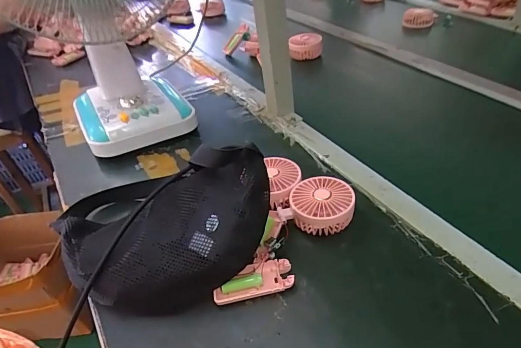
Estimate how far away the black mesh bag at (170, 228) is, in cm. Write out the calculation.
Edges: (67, 274), (269, 186)
Actual span ~ 25.7 cm
Span in the image = sqrt((269 - 67)**2 + (274 - 186)**2) = 220 px
Focal length ~ 360 px
Depth = focal length * actual span / span in the image = 360 * 25.7 / 220 = 42.1 cm
